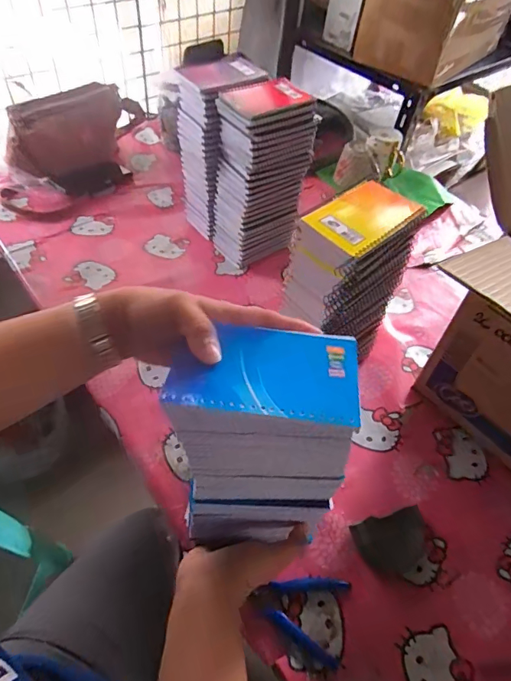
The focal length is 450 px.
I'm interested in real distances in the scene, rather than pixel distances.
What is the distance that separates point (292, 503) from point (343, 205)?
13.33 inches

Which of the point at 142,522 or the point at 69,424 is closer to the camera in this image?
the point at 142,522

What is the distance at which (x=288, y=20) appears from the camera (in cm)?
107.4

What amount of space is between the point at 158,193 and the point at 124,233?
146 millimetres

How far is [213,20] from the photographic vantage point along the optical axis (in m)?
1.161

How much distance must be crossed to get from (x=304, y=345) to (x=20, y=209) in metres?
0.798

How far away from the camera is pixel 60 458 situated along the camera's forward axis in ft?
4.085

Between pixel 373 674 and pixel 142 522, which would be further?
pixel 142 522

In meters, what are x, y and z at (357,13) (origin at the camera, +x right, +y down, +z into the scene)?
(0.247, -0.790, 1.079)

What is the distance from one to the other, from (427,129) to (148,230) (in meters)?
0.922

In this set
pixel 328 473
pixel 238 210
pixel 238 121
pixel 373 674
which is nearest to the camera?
pixel 328 473

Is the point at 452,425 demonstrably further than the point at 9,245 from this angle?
No

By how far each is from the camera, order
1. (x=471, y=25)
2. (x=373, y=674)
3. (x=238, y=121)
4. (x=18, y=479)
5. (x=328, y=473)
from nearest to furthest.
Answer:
(x=328, y=473), (x=373, y=674), (x=238, y=121), (x=471, y=25), (x=18, y=479)

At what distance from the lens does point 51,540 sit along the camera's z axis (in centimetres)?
112.7

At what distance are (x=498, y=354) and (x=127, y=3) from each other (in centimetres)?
106.2

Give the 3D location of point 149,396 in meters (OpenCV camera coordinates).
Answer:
(-0.157, 0.083, 0.660)

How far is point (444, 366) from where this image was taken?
0.624m

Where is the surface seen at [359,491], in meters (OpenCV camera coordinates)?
(0.138, 0.201, 0.593)

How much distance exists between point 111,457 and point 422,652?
3.165 feet

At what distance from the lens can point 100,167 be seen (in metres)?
0.960

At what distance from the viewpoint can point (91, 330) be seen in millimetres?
360

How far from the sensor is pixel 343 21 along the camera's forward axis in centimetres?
111.4

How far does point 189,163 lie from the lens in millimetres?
807
